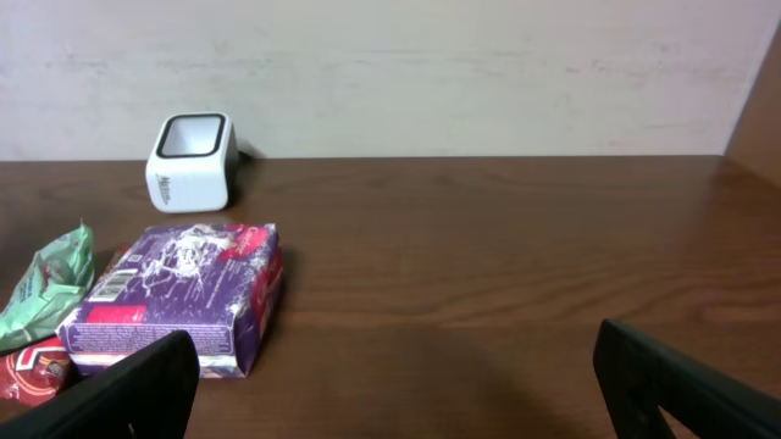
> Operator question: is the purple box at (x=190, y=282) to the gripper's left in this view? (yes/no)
Yes.
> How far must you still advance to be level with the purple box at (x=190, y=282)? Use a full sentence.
In the pointing direction, the distance still to close between the jaws and the purple box at (x=190, y=282) is 15.9cm.
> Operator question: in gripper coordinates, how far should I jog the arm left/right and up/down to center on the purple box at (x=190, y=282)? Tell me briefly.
Go 13.8cm to the left and 8.4cm down.
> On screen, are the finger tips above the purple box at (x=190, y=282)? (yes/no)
No.
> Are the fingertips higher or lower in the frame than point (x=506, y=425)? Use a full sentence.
In the frame, the fingertips appear higher than point (x=506, y=425).
